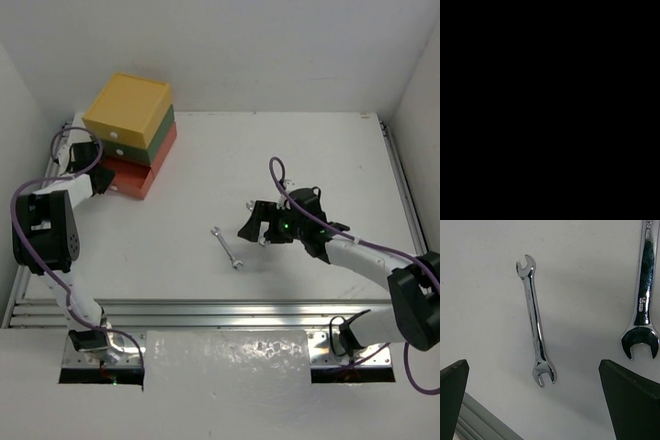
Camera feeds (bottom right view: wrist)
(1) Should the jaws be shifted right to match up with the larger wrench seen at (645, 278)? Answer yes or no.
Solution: yes
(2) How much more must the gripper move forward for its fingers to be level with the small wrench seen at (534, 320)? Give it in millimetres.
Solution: approx. 96 mm
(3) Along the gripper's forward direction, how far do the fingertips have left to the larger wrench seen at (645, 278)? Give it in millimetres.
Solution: approx. 73 mm
